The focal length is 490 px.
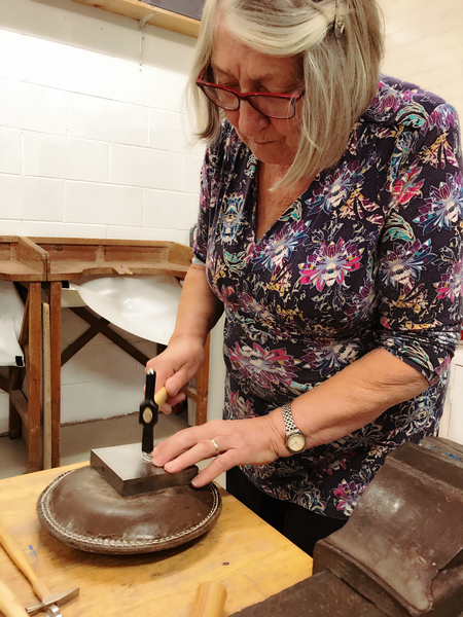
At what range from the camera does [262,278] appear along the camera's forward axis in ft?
3.01

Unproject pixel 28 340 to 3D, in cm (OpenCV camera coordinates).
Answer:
(-90, 14, 217)

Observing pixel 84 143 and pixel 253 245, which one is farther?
pixel 84 143

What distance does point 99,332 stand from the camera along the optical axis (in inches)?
119

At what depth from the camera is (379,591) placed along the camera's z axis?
573 millimetres

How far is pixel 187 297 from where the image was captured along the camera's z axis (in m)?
1.25

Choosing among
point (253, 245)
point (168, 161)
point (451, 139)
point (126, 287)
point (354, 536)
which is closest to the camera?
point (354, 536)

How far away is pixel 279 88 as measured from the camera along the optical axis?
0.82 m

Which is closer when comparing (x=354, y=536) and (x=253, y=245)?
(x=354, y=536)

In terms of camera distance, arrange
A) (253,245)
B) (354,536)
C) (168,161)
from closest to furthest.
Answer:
(354,536) < (253,245) < (168,161)

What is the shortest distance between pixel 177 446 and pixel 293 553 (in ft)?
0.82

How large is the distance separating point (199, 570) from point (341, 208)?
2.07ft

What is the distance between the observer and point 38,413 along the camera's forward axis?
217cm

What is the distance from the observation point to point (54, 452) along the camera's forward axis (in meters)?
2.26

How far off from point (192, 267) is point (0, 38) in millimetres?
1984

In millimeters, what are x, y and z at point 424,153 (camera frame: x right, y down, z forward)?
(315, -253, 801)

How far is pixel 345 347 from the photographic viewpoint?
940 mm

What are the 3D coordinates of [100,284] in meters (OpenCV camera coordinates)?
(-0.65, -0.12, 2.42)

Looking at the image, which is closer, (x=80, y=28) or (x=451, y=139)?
(x=451, y=139)

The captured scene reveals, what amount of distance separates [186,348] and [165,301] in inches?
57.9

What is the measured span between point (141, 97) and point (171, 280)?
114 cm

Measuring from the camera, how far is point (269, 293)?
911 millimetres

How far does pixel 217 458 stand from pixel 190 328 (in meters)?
0.42
